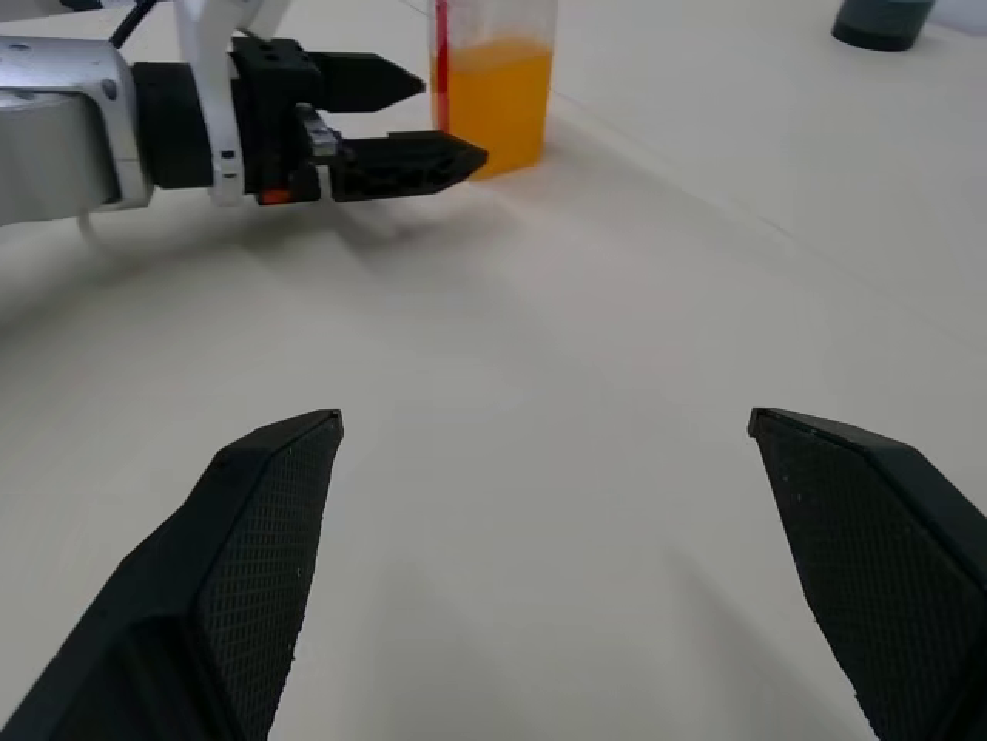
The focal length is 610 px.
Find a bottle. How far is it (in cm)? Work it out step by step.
Pixel: (869, 23)
Edge pixels: (835, 25), (922, 25)
Apparent size = 922 - 835 = 87 px
Actual size: about 6.7 cm
Depth = focal length * actual size / apparent size = 610 * 6.7 / 87 = 47.0 cm
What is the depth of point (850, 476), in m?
0.076
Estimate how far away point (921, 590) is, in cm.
6.4
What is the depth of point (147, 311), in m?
0.250
